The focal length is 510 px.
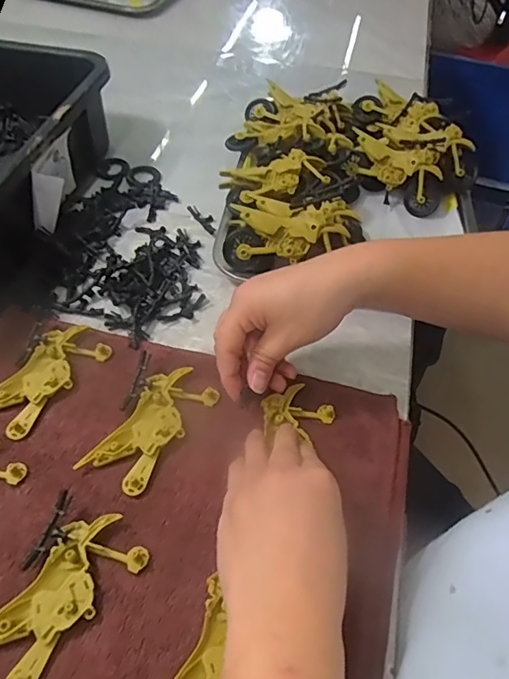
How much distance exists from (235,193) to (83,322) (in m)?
0.203

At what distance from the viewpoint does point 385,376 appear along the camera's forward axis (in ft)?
1.406

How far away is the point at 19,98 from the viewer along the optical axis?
629 millimetres

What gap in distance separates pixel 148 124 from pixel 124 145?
0.062 metres

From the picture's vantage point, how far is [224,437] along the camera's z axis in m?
0.385

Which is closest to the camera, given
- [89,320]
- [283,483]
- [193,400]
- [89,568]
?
[283,483]

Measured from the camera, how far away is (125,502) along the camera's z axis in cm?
35.3

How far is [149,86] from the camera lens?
0.737 m

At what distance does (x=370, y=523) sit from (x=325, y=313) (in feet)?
0.484

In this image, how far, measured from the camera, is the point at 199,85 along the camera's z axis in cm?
71.7

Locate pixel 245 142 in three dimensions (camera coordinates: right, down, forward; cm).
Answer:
(-1.1, -23.0, 58.5)

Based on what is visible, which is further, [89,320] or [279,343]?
[89,320]

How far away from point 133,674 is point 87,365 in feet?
0.717

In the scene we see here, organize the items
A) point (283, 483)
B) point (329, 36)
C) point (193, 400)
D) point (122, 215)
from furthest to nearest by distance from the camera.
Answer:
1. point (329, 36)
2. point (122, 215)
3. point (193, 400)
4. point (283, 483)

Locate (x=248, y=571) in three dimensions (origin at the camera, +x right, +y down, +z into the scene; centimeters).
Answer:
(-0.3, 11.6, 25.7)

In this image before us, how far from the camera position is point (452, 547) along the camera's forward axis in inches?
11.12

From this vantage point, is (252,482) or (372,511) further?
(372,511)

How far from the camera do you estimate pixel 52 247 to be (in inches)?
19.38

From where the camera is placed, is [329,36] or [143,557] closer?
[143,557]

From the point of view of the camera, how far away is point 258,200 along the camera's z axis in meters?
0.477

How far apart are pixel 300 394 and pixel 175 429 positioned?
0.324ft

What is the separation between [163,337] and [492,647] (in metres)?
0.323

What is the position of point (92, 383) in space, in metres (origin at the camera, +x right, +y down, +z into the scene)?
(-0.129, 0.035, 0.411)
